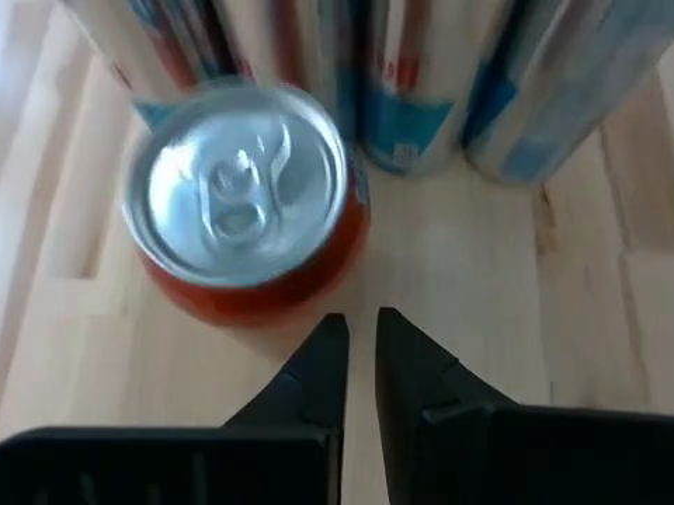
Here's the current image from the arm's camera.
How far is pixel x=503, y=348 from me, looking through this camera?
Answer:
8.4in
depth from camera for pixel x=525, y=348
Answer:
8.4in
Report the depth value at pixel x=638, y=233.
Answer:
10.8in
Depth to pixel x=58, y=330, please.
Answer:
10.5in
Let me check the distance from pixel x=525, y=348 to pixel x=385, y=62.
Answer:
5.5in
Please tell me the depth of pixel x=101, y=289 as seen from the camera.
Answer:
10.8in
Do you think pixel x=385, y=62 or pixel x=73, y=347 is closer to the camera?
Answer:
Pixel x=385, y=62
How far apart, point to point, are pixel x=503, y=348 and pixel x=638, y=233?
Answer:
5.1in
